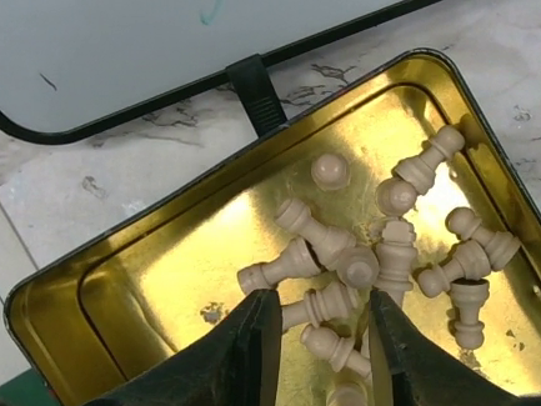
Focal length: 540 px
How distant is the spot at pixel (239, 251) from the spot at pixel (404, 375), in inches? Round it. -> roughly 6 inches
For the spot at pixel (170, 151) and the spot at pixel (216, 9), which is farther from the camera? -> the spot at pixel (170, 151)
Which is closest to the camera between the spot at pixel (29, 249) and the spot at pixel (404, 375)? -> the spot at pixel (404, 375)
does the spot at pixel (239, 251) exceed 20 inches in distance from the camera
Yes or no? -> no
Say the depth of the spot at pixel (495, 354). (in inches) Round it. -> roughly 8 inches
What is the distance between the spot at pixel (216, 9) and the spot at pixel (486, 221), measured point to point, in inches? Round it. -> roughly 5 inches
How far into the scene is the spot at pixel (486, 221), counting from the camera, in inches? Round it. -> roughly 8 inches
